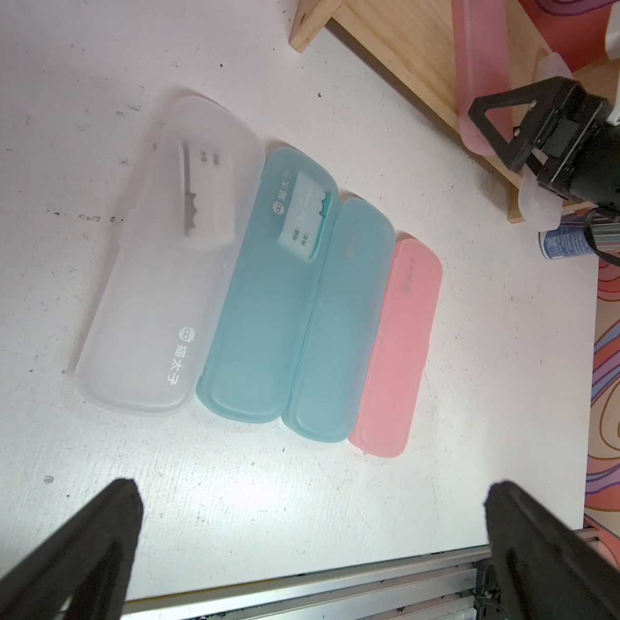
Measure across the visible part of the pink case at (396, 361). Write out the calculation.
True span ~ 21.9 cm
Edges: (375, 454), (424, 245)
Apparent span = sqrt((424 - 375)**2 + (454 - 245)**2) = 215 px
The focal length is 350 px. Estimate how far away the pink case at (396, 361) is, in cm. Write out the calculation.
Depth = focal length * true span / apparent span = 350 * 21.9 / 215 = 35.7 cm
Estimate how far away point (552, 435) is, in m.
0.58
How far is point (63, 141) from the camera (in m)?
0.22
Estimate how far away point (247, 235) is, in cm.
28.4
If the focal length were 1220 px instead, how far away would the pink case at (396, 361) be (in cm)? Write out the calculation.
Depth = focal length * true span / apparent span = 1220 * 21.9 / 215 = 124.3 cm
